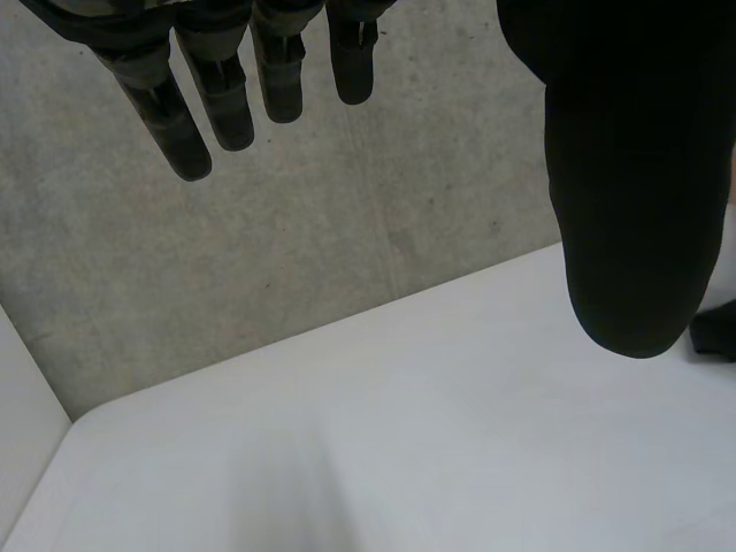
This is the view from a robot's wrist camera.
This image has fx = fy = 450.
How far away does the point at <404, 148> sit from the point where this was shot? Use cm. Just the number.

74.4

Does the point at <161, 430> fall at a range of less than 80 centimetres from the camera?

yep

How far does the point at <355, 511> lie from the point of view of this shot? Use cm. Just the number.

42.1

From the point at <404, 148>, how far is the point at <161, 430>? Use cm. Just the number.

56.0

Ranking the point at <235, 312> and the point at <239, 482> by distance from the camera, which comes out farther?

point at <235, 312>

